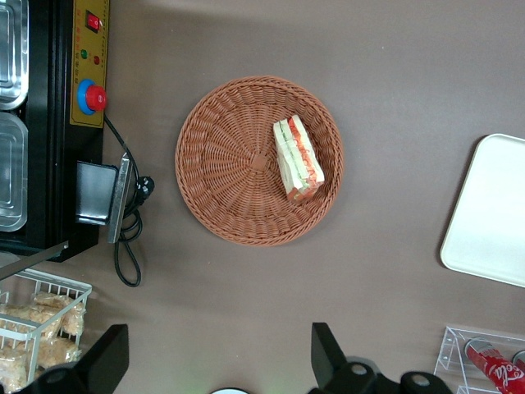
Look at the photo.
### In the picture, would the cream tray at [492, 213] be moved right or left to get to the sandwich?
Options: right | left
left

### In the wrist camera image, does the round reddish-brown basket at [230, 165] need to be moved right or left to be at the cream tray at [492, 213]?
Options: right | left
right

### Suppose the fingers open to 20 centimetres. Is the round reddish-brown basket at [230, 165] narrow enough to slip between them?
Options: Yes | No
No

